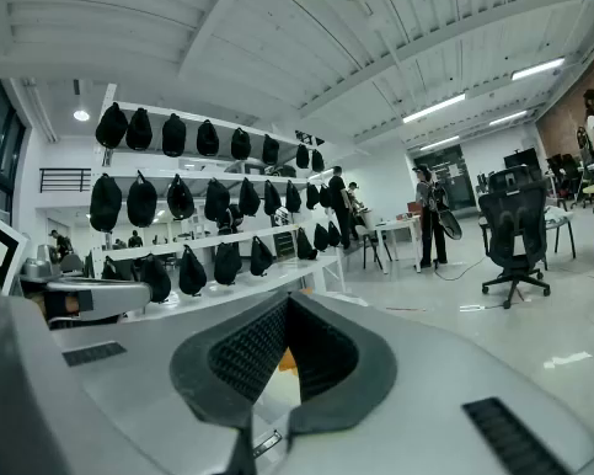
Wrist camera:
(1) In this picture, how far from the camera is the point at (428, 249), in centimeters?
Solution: around 249.9 centimeters
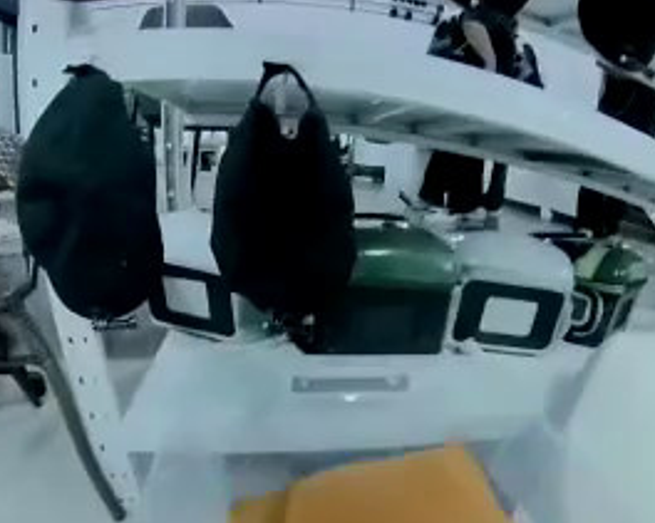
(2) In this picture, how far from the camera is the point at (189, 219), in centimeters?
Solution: around 74.2 centimeters
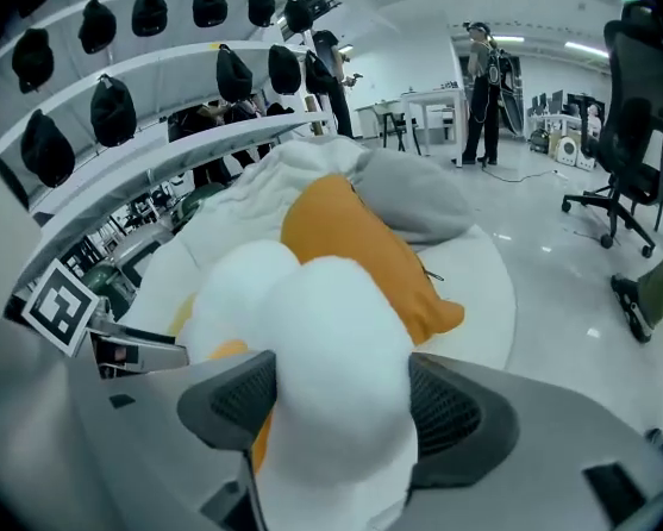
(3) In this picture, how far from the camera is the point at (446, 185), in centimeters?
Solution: around 24.6 centimeters
